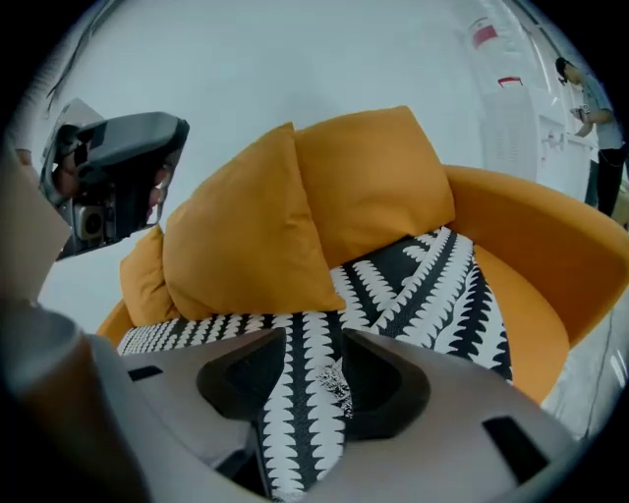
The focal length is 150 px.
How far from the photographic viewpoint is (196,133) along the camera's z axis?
0.388 metres

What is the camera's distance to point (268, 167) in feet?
0.805

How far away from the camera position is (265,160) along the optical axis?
245 mm

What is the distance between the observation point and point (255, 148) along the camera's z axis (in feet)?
0.828

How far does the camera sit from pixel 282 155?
9.54 inches

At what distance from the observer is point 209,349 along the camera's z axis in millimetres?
55

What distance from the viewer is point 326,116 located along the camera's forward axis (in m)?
0.430
